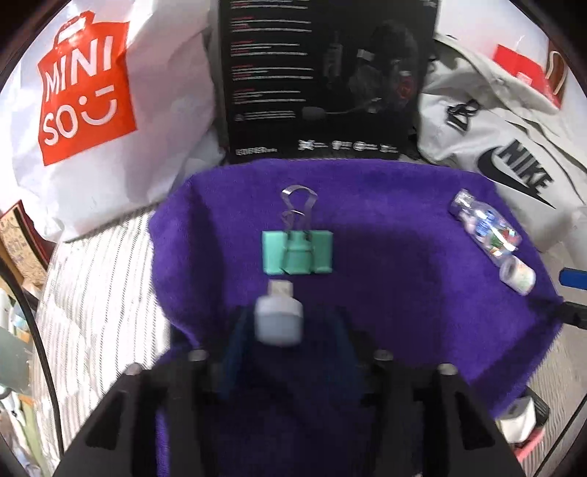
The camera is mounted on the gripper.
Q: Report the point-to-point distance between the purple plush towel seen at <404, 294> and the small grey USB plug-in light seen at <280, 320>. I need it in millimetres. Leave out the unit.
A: 88
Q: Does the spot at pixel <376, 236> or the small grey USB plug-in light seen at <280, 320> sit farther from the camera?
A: spot at pixel <376, 236>
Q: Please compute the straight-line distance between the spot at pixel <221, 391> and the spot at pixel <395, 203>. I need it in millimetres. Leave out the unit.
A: 194
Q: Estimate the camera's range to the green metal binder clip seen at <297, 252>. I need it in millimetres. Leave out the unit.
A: 138
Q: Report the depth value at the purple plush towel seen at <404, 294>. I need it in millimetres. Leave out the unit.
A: 138
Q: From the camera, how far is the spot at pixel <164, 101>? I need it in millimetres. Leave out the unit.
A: 109
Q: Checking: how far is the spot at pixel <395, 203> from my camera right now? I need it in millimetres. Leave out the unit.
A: 185
